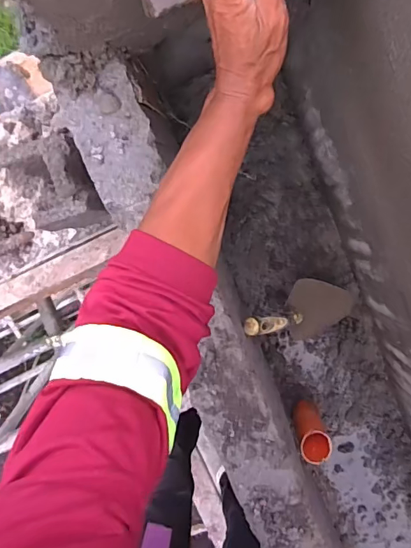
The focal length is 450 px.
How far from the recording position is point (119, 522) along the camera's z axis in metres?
0.27

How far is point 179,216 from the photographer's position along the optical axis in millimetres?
396

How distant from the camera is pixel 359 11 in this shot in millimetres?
410

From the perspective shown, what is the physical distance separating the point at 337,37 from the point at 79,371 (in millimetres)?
437

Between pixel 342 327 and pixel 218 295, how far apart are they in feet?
1.28

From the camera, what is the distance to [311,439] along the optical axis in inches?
31.57

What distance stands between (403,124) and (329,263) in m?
0.46

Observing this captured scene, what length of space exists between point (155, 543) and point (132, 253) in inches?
19.24

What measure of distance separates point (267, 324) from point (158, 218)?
0.31 meters

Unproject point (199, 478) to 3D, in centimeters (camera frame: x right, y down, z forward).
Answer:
(-1.2, 61.7, 138.7)

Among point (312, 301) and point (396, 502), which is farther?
point (396, 502)

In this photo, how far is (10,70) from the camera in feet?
3.28

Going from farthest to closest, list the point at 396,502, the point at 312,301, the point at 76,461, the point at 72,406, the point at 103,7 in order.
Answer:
the point at 396,502 → the point at 312,301 → the point at 103,7 → the point at 72,406 → the point at 76,461

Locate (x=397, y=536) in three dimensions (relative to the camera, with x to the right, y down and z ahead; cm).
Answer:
(42.0, 56.9, 94.4)

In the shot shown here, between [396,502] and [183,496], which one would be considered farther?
[396,502]

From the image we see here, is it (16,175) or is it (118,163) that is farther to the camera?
(16,175)

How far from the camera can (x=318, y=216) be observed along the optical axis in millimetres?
836

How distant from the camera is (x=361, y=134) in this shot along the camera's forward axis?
521mm

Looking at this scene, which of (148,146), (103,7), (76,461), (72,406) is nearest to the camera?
(76,461)

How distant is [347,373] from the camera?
89.9 centimetres

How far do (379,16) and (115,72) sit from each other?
0.32 meters

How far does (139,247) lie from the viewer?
1.276ft

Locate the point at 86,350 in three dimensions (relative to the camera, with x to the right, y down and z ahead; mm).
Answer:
(-85, 56, 350)
